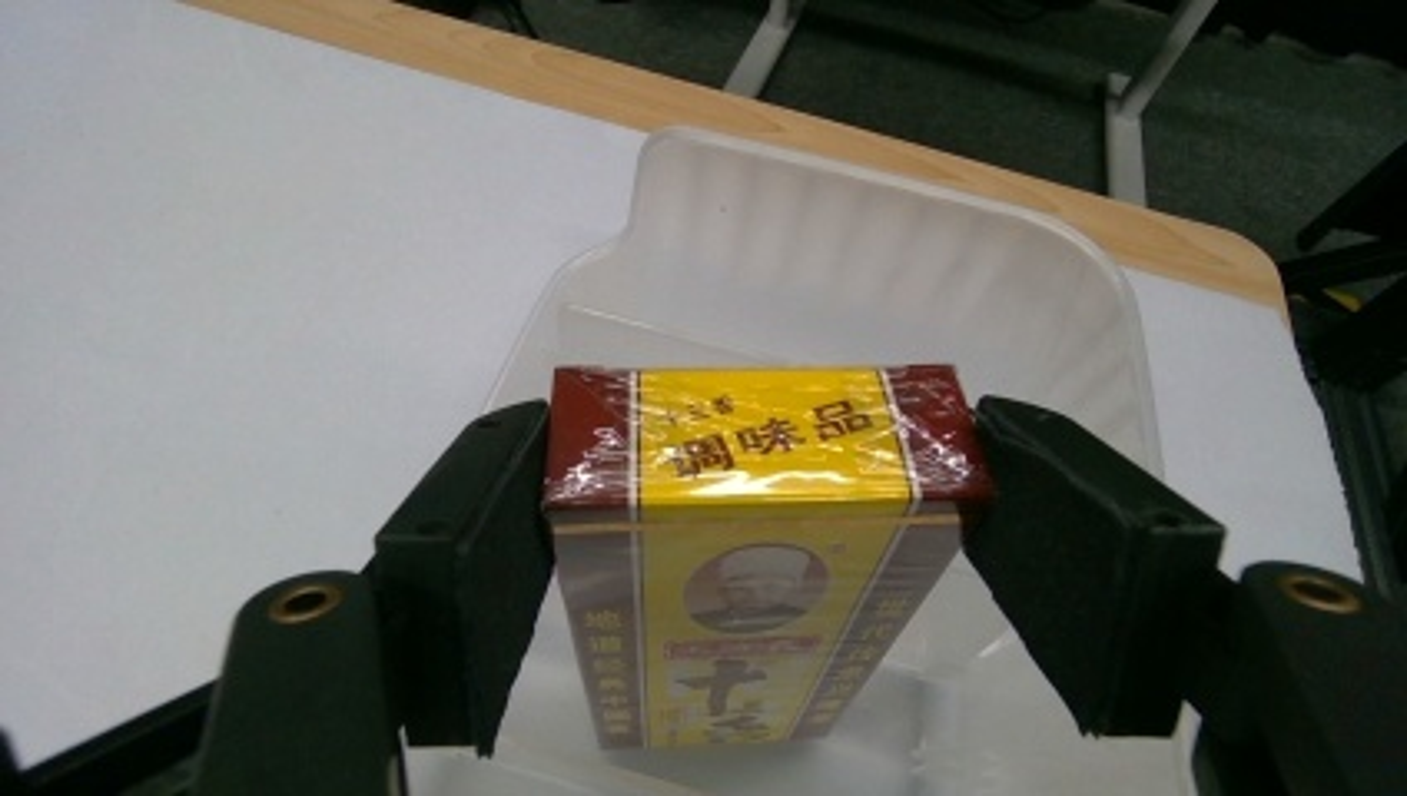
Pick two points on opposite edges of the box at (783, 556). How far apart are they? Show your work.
True size ≈ 5.1 cm
Edges: (559, 559), (954, 555)
Size in the image = √((954 − 559)² + (559 − 555)²) = 395 px
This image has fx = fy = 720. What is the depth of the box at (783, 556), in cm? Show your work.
Depth = focal length × true size ÷ size in the image = 720 × 5.1 ÷ 395 = 9.3 cm
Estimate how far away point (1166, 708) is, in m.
0.071
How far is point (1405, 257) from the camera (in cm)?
101.8
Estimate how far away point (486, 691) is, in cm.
7.1
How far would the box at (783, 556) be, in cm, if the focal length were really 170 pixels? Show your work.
Depth = focal length × true size ÷ size in the image = 170 × 5.1 ÷ 395 = 2.2 cm
